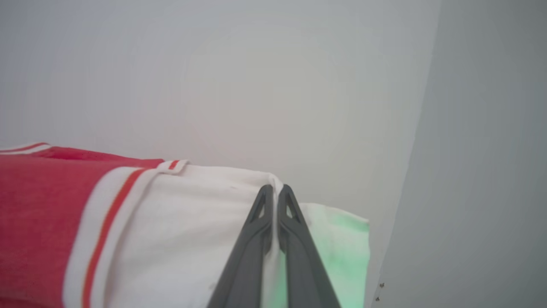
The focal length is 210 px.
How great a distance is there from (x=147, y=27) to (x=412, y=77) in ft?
1.298

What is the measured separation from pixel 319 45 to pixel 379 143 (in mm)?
175

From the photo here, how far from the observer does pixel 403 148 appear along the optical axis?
0.337 m

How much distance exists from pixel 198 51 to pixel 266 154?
176mm

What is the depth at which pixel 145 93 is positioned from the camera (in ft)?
0.992

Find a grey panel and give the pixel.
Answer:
(483, 150)

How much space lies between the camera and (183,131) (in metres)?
0.317

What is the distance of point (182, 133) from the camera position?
31.7cm

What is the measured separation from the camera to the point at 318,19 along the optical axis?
11.86 inches

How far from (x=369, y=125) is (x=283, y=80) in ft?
0.492

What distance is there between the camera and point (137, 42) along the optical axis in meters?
0.292

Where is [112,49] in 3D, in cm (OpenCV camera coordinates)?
(-22.6, -14.6, 29.0)

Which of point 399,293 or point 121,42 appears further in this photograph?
point 399,293

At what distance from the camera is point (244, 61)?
305mm

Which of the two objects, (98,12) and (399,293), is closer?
(98,12)

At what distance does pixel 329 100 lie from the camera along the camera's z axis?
1.047 ft

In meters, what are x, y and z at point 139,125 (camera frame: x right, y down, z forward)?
(-0.199, -0.041, 0.311)
